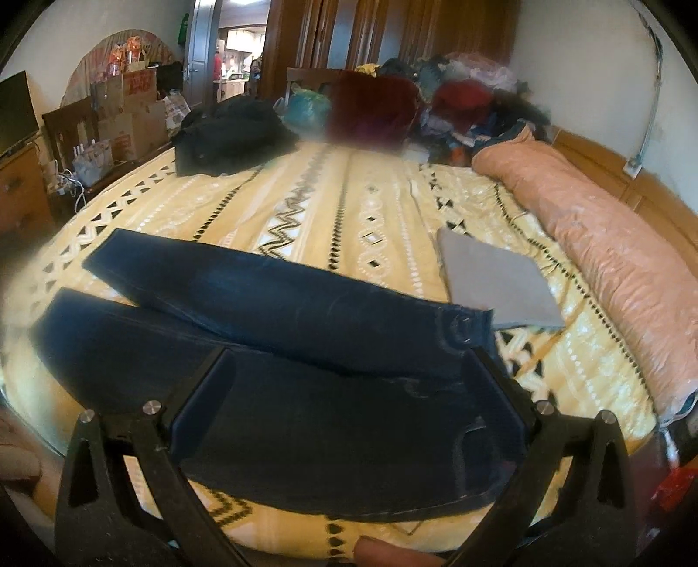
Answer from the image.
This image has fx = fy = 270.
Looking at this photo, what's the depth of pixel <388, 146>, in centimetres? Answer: 148.4 centimetres
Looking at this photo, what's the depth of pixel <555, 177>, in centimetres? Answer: 78.2 centimetres
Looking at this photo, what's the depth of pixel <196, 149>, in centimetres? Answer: 74.8 centimetres
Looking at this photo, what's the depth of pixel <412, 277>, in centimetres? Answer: 57.6 centimetres
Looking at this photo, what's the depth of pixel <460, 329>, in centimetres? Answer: 44.9 centimetres
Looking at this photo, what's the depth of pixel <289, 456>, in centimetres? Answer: 24.9 centimetres
